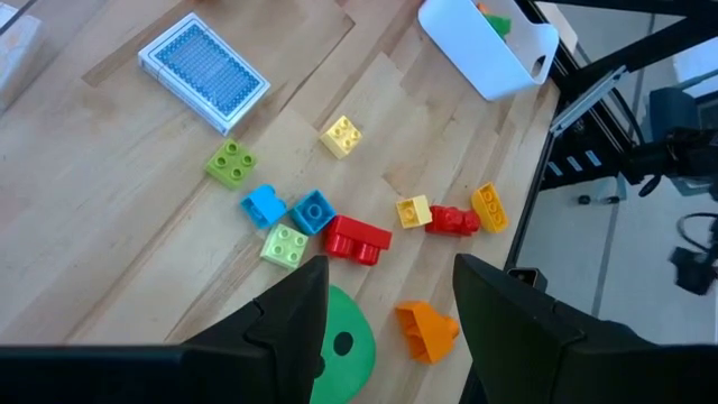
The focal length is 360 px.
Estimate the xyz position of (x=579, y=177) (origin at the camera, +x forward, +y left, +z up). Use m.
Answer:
(0.806, -0.485, 0.061)

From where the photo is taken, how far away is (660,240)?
271.0 centimetres

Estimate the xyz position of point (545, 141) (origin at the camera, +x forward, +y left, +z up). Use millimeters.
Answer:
(624, -317, 109)

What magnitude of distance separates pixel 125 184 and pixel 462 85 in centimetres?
44.5

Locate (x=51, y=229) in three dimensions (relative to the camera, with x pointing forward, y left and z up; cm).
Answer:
(25.8, 22.3, -1.7)

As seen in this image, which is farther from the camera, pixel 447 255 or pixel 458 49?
pixel 458 49

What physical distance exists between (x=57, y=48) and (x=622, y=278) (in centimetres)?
286.1

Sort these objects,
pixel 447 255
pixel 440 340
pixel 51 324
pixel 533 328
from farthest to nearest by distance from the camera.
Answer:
pixel 447 255
pixel 440 340
pixel 51 324
pixel 533 328

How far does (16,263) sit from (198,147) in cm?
14.9

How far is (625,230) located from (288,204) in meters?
2.826

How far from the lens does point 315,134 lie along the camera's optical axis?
0.387 m

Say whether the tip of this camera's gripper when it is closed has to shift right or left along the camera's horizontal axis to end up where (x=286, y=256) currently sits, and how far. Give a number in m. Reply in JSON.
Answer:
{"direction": "left", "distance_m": 0.078}

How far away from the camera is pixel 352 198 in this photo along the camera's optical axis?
0.397 metres

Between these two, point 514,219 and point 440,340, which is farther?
point 514,219

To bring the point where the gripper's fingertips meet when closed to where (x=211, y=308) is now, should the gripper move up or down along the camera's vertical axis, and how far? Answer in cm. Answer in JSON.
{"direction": "down", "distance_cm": 6.7}

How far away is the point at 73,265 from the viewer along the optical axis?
26.1 cm

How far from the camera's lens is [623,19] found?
2563 mm

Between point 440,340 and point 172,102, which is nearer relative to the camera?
point 172,102

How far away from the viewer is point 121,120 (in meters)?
0.293

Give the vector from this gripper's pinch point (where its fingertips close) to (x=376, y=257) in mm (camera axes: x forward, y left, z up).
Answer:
(260, -4, -34)

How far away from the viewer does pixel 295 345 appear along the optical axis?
7.0 cm

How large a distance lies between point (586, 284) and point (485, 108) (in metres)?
1.998

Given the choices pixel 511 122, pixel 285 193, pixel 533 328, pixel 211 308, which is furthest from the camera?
pixel 511 122

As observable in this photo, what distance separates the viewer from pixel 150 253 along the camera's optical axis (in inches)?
11.33

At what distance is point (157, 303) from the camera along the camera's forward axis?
0.284m

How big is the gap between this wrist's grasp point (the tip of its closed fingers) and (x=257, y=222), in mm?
246

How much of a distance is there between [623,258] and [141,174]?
2.845m
